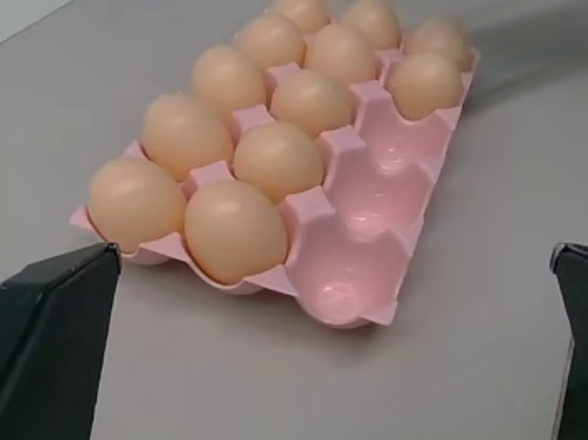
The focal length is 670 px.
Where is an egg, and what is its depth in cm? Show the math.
Position in the image: (235, 231)
Edge pixels: (209, 183), (254, 273)
Size in the image = √((254 - 209)² + (273 - 183)²) = 101 px
Physical size ≈ 3.9 cm
Depth = focal length · physical size / size in the image = 670 · 3.9 / 101 = 25.9 cm
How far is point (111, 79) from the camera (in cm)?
39.2
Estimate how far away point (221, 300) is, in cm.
27.3
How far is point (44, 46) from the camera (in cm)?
41.6
